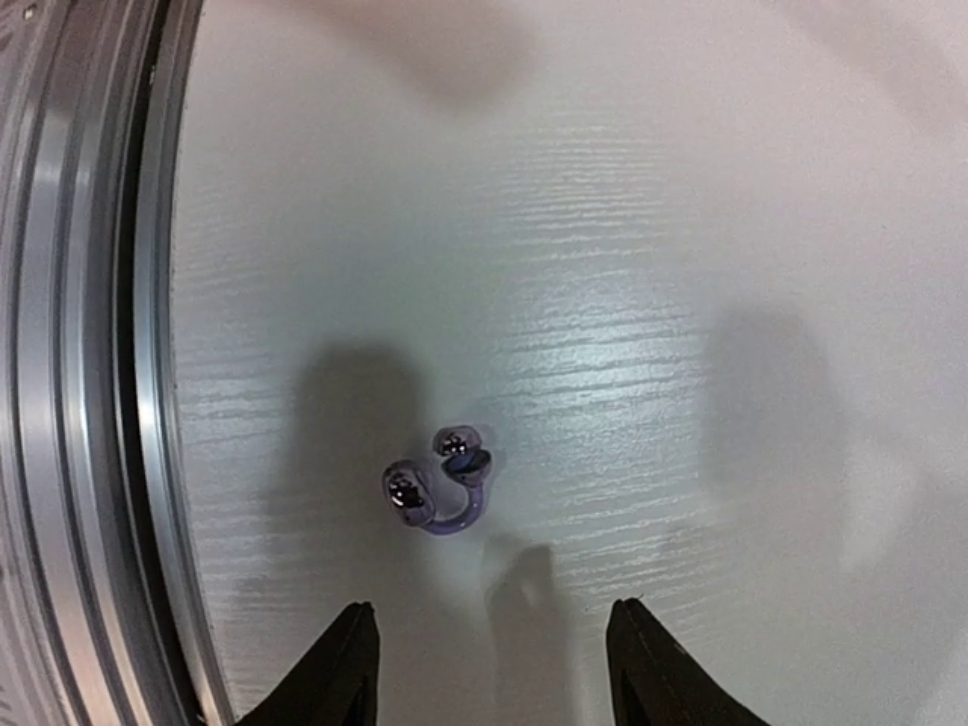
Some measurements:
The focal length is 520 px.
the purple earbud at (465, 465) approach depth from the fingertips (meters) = 0.054
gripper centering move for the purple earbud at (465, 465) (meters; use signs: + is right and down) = (-0.007, -0.002)
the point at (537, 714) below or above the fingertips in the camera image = below
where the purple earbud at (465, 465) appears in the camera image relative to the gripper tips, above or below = above
